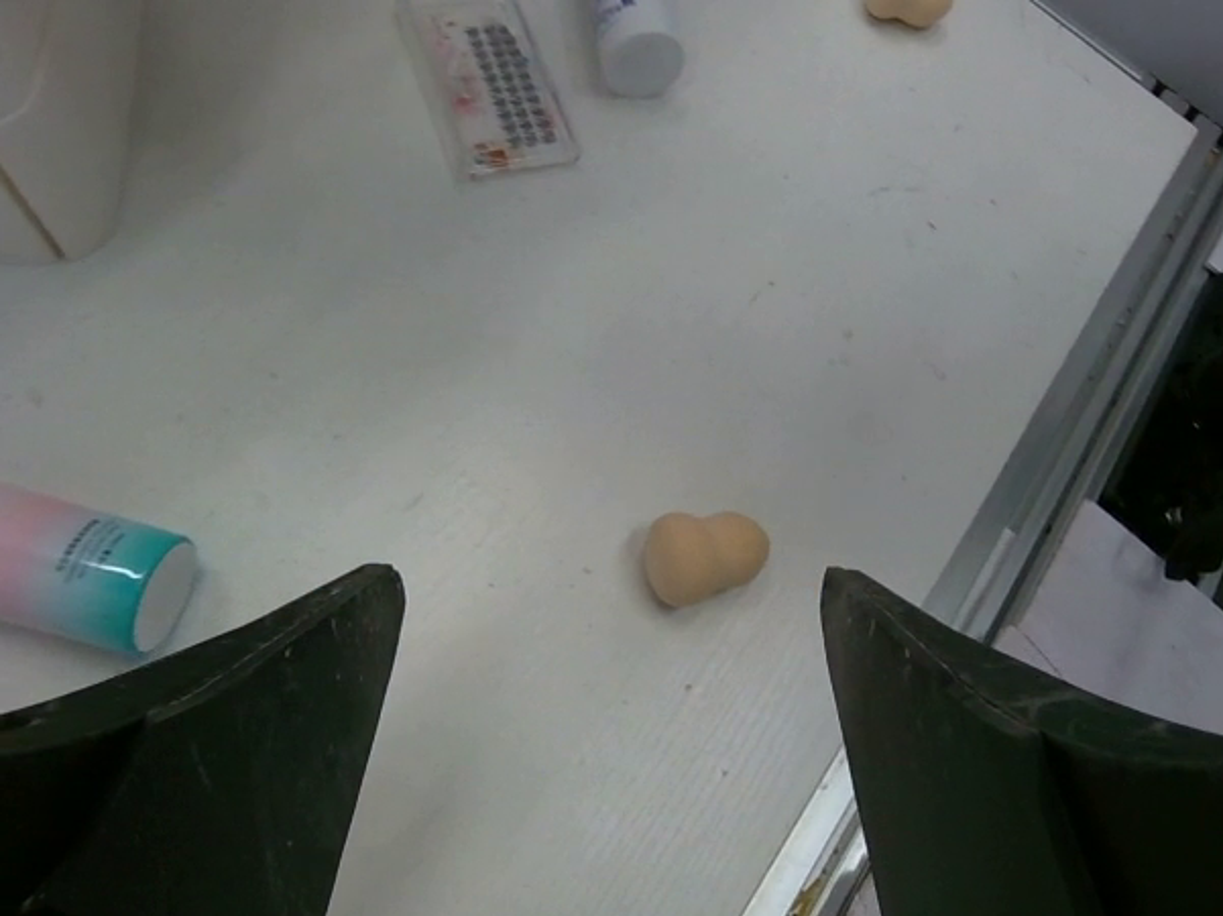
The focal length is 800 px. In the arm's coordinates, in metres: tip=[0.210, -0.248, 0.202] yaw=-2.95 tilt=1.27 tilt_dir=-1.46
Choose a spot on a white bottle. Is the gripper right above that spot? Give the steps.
White bottle: pixel (639, 49)
Spot straight below the gripper: (509, 707)
Offset right in the picture ≈ 0.043 m
Offset up in the picture ≈ 0.326 m
Picture right, in the arm's axes = (cos(yaw), sin(yaw)) = (cos(-2.95), sin(-2.95)) = (-0.982, -0.190)
Picture up, in the arm's axes = (-sin(yaw), cos(yaw)) = (0.190, -0.982)
Move = offset right × picture right + offset up × picture up = 0.043 × (-0.982, -0.190) + 0.326 × (0.190, -0.982) = (0.020, -0.328) m
Goal = tip + move = (0.210, -0.248) + (0.020, -0.328) = (0.230, -0.576) m
Distance to move = √(0.020² + (-0.328)²) = 0.329 m
Lined up (within 0.02 m)? 0.329 ≥ 0.02, so no
